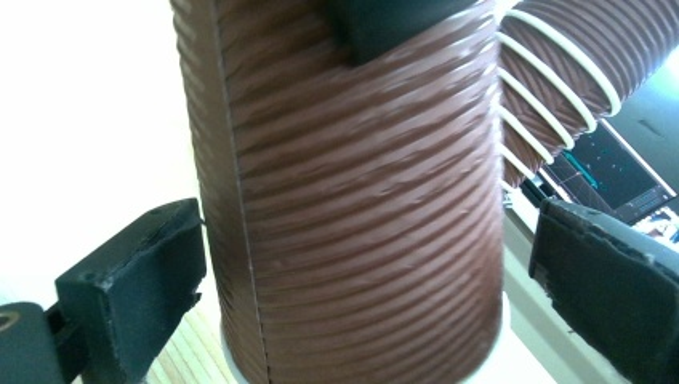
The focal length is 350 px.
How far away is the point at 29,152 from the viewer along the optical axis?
0.160 m

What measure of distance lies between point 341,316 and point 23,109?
0.659ft

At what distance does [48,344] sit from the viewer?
0.049 m

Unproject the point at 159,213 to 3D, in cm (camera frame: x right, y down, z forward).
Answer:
(-3.8, 0.5, 7.4)

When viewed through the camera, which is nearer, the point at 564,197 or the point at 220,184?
the point at 220,184

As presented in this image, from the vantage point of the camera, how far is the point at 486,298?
0.077 m

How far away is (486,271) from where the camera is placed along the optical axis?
7.5cm

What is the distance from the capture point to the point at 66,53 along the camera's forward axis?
0.221 metres

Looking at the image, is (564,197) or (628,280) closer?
(628,280)

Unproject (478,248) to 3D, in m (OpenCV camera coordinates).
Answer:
(0.028, 0.012, 0.071)

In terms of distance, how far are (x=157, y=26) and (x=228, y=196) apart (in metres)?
0.348

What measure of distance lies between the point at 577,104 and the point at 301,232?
0.606 feet

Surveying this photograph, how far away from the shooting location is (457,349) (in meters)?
0.075

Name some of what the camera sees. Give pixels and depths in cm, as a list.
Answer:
- ribbed wall [353,216]: 5.9 cm

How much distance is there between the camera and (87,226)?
0.156m

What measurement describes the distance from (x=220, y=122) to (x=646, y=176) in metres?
2.014

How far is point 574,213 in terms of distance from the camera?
0.073 meters
